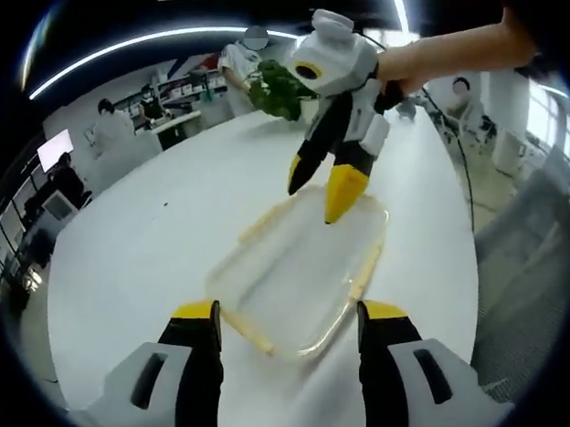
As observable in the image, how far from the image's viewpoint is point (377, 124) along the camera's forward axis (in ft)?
0.426

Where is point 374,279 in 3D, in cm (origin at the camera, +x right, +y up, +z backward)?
(10.1, -7.5, -19.5)

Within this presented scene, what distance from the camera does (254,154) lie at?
0.529 m

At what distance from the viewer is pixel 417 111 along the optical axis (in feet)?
3.293

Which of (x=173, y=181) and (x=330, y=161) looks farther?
(x=173, y=181)

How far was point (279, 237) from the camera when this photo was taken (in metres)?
0.265

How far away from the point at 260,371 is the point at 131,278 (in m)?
0.249

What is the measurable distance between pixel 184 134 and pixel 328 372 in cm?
386.7

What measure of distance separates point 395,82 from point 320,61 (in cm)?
9.3

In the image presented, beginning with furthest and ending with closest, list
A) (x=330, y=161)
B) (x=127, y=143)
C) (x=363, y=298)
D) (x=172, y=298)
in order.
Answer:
(x=127, y=143) > (x=330, y=161) > (x=172, y=298) > (x=363, y=298)

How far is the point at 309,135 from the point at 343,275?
0.542 feet

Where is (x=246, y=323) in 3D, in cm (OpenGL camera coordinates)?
(-4.0, -11.4, -17.5)

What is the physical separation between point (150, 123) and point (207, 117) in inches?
50.82

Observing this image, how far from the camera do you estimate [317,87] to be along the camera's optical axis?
16.9cm

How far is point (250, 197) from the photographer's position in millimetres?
357

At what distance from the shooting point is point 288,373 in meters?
0.131

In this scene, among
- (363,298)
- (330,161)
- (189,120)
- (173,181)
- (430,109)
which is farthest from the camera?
(189,120)

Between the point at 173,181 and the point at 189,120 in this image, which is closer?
the point at 173,181

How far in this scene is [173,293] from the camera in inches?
8.20

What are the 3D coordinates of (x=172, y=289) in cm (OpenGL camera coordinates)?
(-15.1, -10.2, -21.3)

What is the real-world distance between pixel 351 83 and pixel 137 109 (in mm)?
4911

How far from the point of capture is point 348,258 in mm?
221

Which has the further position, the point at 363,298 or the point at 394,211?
the point at 394,211
